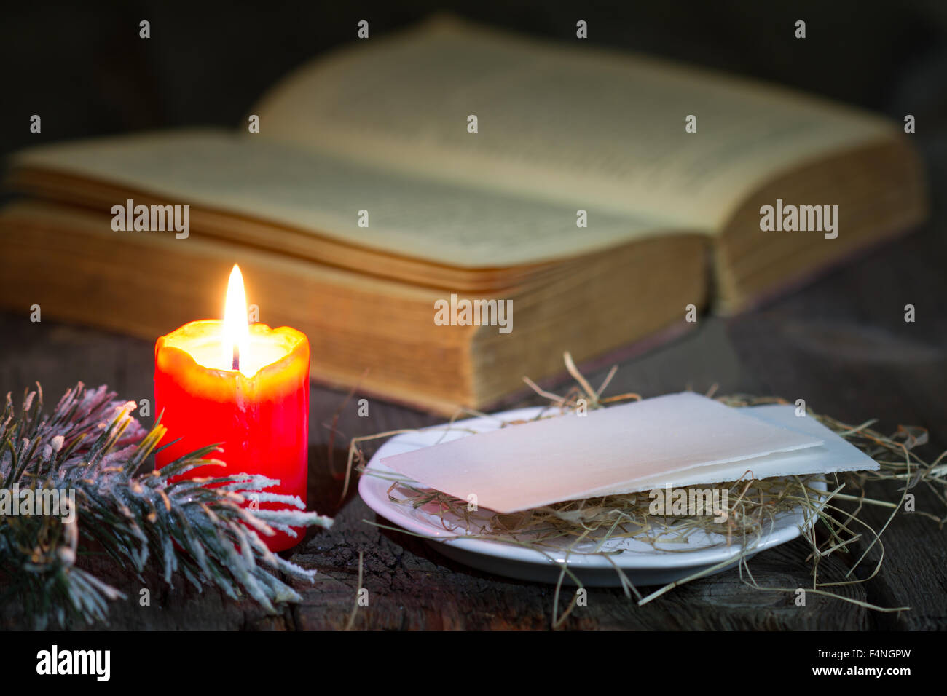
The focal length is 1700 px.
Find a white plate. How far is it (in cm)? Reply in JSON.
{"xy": [551, 563], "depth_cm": 52.0}
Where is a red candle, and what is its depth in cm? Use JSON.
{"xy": [237, 397], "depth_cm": 53.4}
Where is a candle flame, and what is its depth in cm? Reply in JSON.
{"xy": [236, 325], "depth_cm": 55.1}
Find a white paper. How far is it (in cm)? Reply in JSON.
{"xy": [596, 453], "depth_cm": 55.2}
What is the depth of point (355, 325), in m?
0.760
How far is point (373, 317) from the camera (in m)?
0.751
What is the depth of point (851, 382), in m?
0.776
